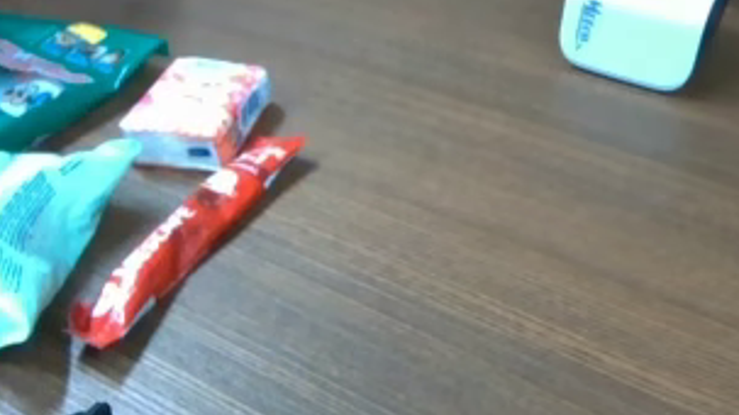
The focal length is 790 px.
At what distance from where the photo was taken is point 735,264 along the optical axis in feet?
1.147

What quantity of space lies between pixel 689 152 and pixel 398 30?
0.222 m

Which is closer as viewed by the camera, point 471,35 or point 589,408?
point 589,408

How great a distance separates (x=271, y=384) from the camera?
31.5 centimetres

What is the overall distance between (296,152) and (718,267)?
0.737 ft

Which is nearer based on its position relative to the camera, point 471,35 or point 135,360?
point 135,360

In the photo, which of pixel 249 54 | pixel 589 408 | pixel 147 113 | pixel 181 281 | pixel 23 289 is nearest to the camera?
pixel 589 408

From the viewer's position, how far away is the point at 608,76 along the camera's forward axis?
1.603 ft

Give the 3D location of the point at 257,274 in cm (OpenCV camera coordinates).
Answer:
(-4.7, 2.9, 36.4)

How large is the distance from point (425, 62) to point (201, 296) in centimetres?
23.1

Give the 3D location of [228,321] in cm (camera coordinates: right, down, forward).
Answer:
(-5.6, 4.6, 34.3)

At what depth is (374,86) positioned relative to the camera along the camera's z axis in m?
0.488

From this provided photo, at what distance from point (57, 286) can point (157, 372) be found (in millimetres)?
63

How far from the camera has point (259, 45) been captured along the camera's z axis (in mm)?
535

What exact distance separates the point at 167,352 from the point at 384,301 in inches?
3.46

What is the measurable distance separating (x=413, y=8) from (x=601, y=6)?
15.6 centimetres

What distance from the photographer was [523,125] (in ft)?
1.476

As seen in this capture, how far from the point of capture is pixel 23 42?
1.641 feet

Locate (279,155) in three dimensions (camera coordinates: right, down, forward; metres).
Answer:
(-0.043, -0.027, 0.414)

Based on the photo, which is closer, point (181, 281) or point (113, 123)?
point (181, 281)

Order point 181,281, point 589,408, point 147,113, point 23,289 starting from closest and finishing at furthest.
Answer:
point 589,408 < point 23,289 < point 181,281 < point 147,113

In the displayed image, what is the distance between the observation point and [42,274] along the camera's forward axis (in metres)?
0.339

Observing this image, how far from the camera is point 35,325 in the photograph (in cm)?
31.8
